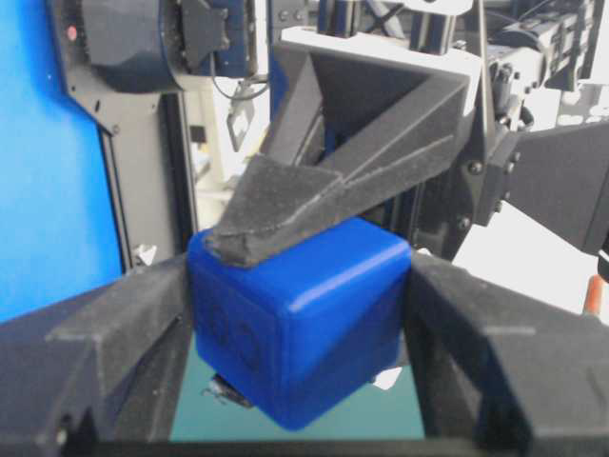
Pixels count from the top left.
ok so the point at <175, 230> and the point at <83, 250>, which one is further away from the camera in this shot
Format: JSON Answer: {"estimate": "point at <175, 230>"}
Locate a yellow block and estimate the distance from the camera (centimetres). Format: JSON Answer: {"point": null, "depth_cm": null}
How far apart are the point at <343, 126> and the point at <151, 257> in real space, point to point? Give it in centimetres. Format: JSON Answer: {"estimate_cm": 54.6}
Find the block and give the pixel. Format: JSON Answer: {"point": [300, 305]}
